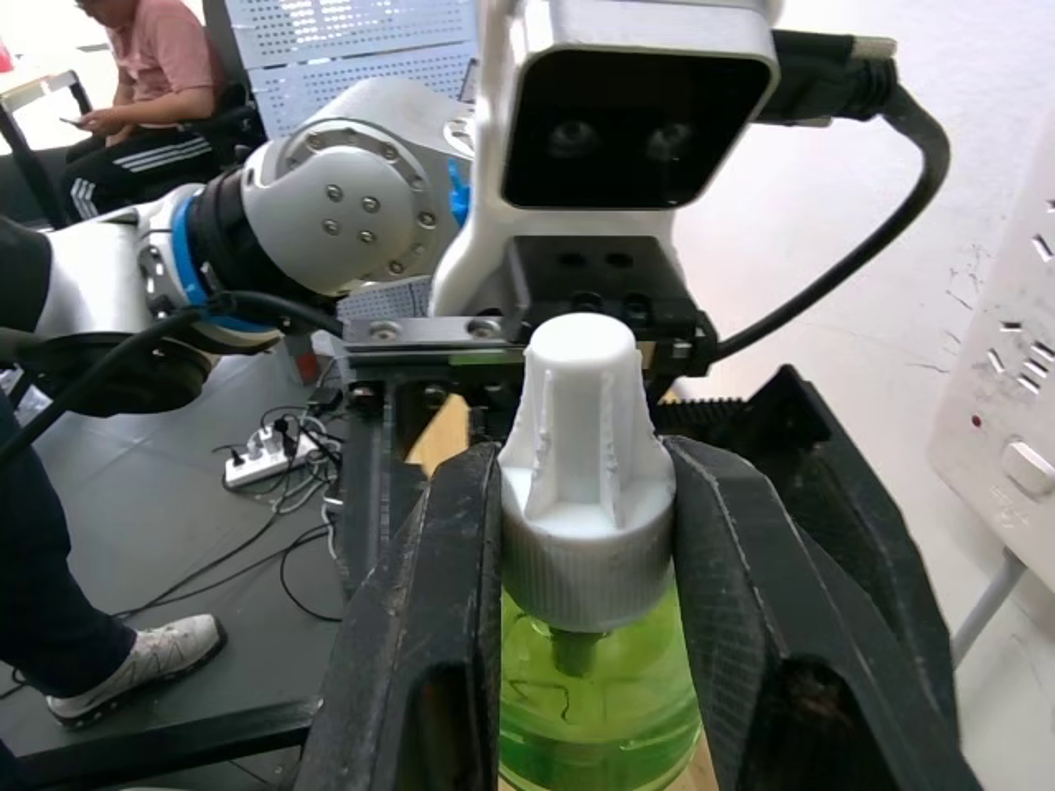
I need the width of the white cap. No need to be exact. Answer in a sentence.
To fit around the white cap, the fingers should spread 23 millimeters.

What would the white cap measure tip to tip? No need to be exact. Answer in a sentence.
The longest side of the white cap is approximately 44 millimeters.

